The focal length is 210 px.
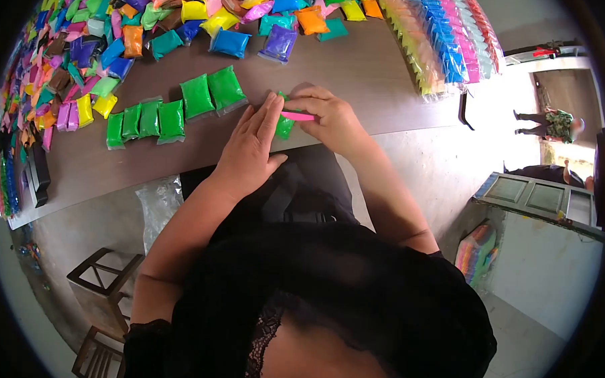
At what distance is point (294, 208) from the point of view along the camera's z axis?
0.328 m

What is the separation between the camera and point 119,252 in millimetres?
788

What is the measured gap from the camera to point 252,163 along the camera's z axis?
10.80 inches

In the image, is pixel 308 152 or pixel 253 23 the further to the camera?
pixel 308 152

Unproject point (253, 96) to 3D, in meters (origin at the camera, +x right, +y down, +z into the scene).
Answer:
(-0.082, -0.155, 0.314)

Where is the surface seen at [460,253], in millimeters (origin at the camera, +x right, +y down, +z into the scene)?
(1396, 586, 1365)

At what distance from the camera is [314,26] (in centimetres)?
28.2

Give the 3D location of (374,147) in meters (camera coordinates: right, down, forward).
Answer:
(0.110, -0.063, 0.296)

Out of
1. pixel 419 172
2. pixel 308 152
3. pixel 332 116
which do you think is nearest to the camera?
pixel 332 116

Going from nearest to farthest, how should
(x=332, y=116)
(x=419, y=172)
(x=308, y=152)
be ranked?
(x=332, y=116) < (x=308, y=152) < (x=419, y=172)

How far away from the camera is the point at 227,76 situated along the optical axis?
0.946 feet

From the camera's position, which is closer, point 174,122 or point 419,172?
point 174,122

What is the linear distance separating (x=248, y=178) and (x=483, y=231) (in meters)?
1.936

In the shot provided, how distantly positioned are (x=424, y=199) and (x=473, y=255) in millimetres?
806

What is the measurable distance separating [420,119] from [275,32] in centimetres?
36.0

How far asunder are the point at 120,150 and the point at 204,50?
0.797 ft

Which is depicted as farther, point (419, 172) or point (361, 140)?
point (419, 172)

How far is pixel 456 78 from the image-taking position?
0.270 metres

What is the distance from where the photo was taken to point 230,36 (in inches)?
10.48

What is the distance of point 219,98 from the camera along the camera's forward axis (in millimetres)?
297

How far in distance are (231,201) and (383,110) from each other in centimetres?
32.6

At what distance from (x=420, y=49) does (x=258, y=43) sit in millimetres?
328

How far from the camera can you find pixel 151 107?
0.260 m
